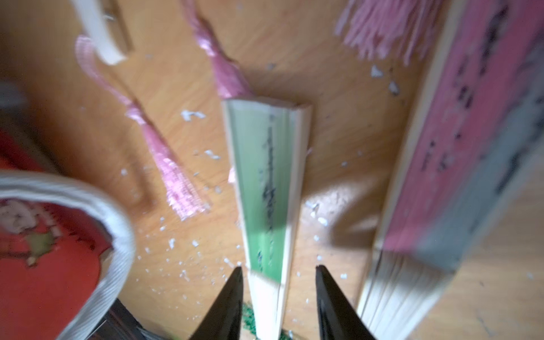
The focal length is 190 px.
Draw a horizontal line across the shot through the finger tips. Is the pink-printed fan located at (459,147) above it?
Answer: Yes.
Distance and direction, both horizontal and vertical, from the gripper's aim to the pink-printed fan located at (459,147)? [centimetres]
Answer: You'd go 5.9 centimetres to the right and 6.7 centimetres up.
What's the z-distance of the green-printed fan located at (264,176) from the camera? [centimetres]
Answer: Around 9.3 centimetres.
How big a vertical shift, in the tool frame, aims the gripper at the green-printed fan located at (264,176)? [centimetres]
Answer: You need 4.4 centimetres up.
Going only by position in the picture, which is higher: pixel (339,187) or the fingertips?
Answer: Pixel (339,187) is higher in the picture.
